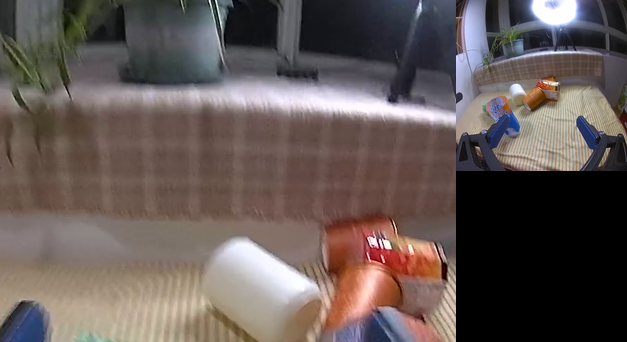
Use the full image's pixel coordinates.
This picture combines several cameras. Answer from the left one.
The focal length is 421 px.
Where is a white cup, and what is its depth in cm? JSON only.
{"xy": [263, 295], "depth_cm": 34.4}
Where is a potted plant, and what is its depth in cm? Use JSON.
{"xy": [175, 30], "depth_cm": 49.0}
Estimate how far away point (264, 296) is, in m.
0.344
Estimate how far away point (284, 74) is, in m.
0.668
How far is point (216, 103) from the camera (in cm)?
43.6
